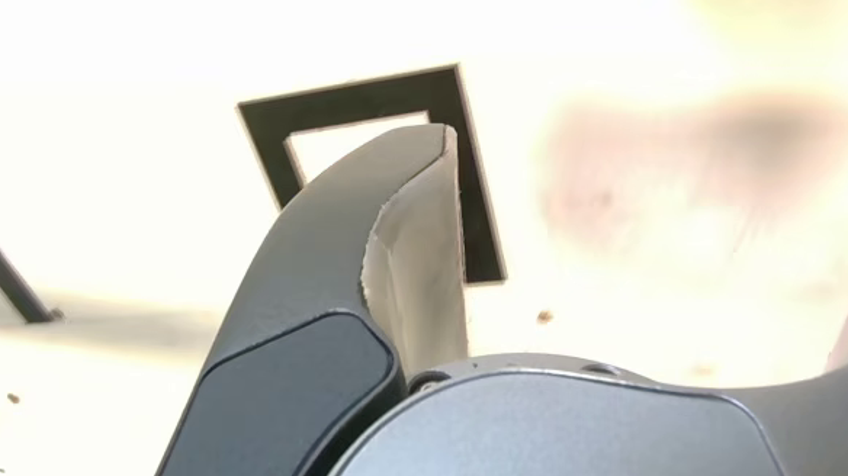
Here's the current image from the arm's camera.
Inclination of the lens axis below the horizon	53 deg
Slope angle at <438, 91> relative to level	1 deg
